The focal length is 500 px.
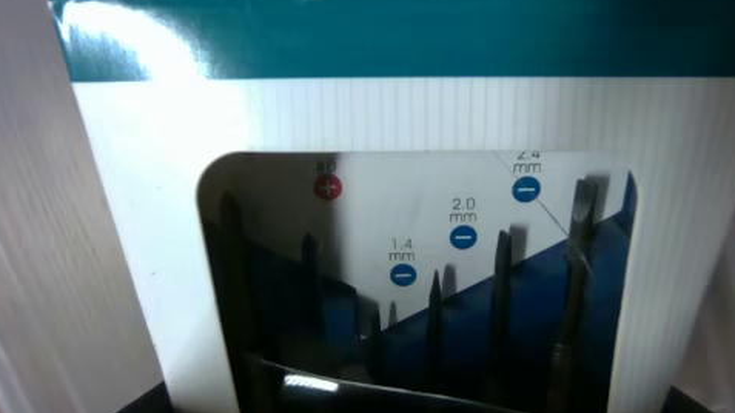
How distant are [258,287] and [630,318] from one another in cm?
5.2

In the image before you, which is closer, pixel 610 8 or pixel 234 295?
pixel 610 8

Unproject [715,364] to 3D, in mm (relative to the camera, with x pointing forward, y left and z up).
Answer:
(216, -161, -73)

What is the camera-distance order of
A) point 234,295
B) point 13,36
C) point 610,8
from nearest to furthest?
1. point 610,8
2. point 234,295
3. point 13,36

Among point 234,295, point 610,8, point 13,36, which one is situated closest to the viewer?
point 610,8

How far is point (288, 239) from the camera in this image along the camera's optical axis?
2.99 inches

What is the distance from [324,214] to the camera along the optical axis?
2.95 inches

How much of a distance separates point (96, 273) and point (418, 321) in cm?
20.6

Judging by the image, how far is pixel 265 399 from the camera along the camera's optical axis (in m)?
0.074

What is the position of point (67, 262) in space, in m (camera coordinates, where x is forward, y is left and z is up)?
(0.235, 0.135, -0.026)

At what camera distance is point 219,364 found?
0.071m

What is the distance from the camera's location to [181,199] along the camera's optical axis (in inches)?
2.48

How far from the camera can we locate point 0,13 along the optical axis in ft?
0.727

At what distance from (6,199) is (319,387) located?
8.78 inches

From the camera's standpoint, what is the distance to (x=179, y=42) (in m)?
0.055

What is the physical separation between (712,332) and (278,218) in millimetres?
226

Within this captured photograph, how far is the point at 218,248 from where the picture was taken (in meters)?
0.068

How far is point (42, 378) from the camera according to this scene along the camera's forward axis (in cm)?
24.5

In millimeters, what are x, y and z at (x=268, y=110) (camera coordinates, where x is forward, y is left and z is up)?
(57, 11, 11)

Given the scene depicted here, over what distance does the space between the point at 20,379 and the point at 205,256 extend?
9.54 inches

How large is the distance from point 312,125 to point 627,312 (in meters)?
0.046

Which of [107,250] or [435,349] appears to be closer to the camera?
[435,349]
